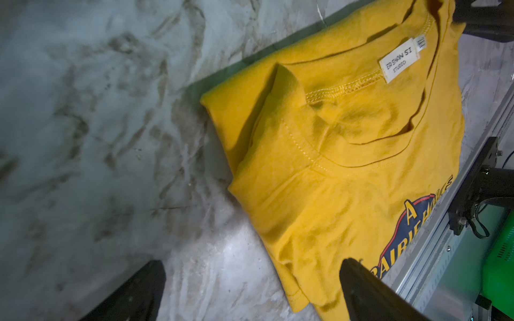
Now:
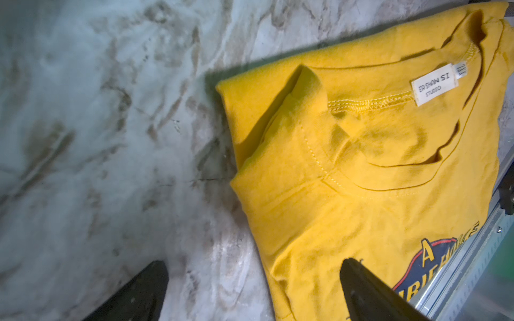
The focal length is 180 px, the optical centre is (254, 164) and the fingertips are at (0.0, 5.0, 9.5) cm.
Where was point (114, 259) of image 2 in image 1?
[57, 295]
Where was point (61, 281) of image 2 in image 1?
out of view
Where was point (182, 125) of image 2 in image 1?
[144, 154]
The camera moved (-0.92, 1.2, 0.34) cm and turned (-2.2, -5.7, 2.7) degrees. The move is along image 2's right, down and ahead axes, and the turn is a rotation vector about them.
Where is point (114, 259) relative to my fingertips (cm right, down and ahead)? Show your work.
Match in image 1: (57, 295)
Lens distortion: small
Without the rotation = (57, 295) rotated by (2.2, 5.7, -2.7) degrees = (102, 281)
Parallax in y = 281 - 259 = 22 px
Pixels from centre = 281 - 164 = 117 px
Depth = (focal length * move down - pixels from centre * move ahead) / parallax = (180 * 1.2 - 117 * 0.34) / 22 = (216 - 39.78) / 22 = 176.22 / 22 = 8.0 cm
Right of the camera: about -6.2 cm
Down from the camera: about 4.0 cm
From the fingertips = (right, down, depth) - fingertips = (-6.2, 4.0, 8.0) - (0.0, 5.0, 9.5) = (-6.2, -1.0, -1.5) cm
Between the fingers? no
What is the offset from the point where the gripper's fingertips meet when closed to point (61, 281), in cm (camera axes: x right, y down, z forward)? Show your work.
Match in image 1: out of view, so can't triangulate
Depth: about 7.9 cm
Right of the camera: about -8.5 cm
Down from the camera: about 4.8 cm
From the fingertips = (right, down, depth) - fingertips = (-8.5, 4.8, 7.9) - (0.0, 5.0, 9.5) = (-8.5, -0.2, -1.6) cm
Between the fingers? no
